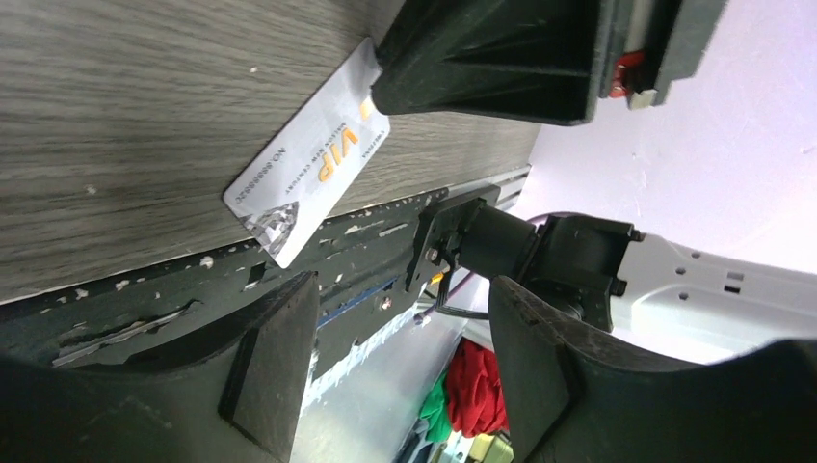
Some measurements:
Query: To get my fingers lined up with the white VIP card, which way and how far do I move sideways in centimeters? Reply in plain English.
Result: Taken left-right from the claw, the white VIP card is located 4.5 centimetres left.
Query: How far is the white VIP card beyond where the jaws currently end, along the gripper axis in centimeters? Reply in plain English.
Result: Depth-wise, along the approach, the white VIP card lies in front of the fingers by 2.8 centimetres.
